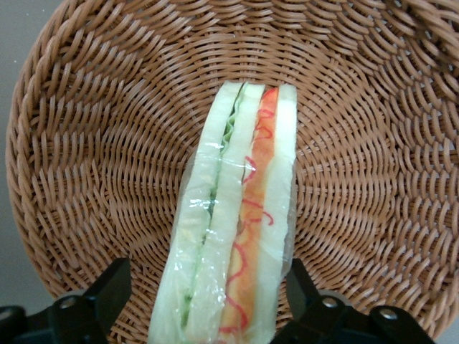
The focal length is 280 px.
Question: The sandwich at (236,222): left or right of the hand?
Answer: right

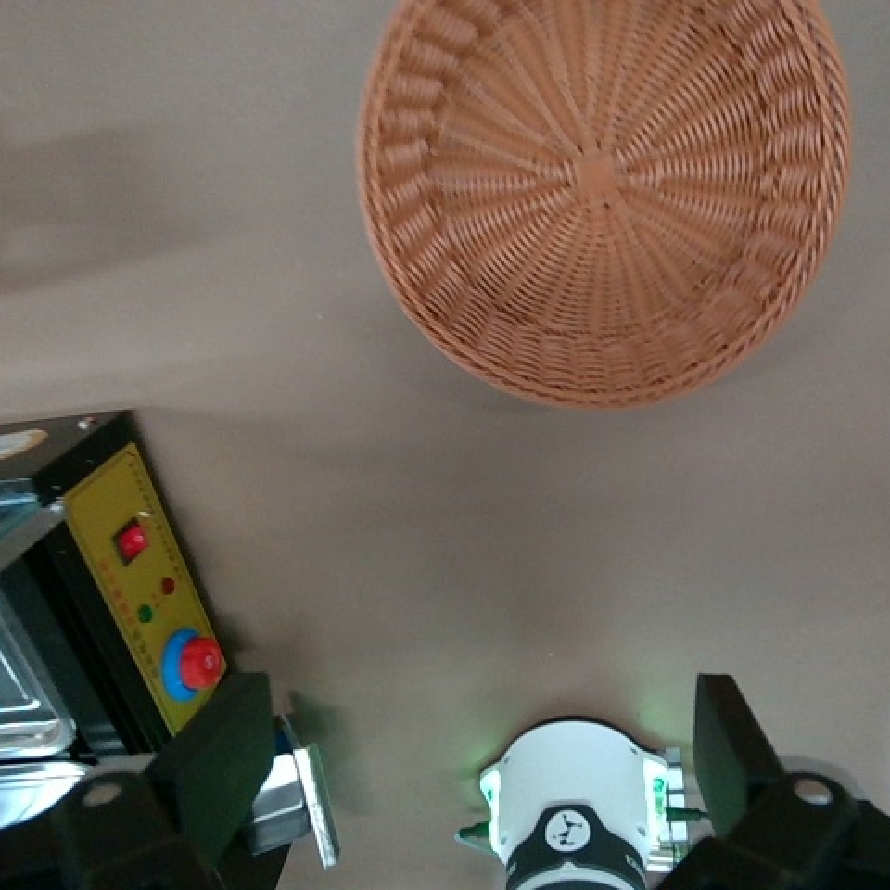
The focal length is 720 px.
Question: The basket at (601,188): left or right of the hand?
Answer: right

